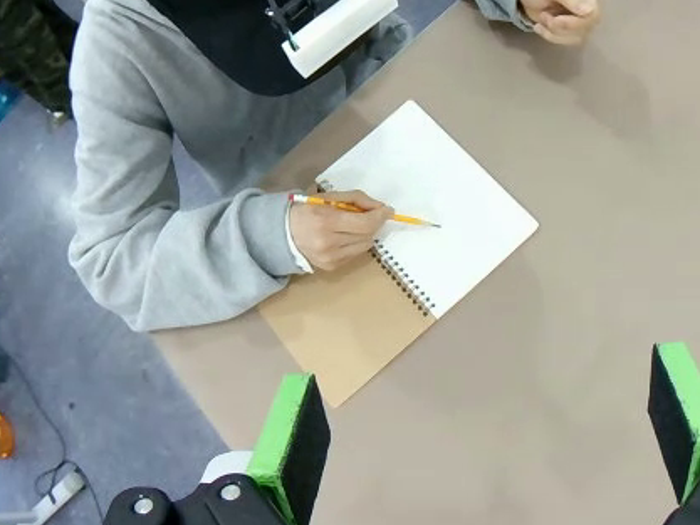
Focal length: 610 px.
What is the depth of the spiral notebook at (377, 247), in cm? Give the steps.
Actual span ~ 28.0 cm
Edge pixels: (278, 335), (475, 163)
Span in pixels = sqrt((475 - 278)**2 + (335 - 163)**2) = 262 px
Distance = focal length * actual span / span in pixels = 610 * 28.0 / 262 = 65.2 cm
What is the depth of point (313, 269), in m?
0.591
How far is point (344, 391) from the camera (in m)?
0.588
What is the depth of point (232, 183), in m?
0.768
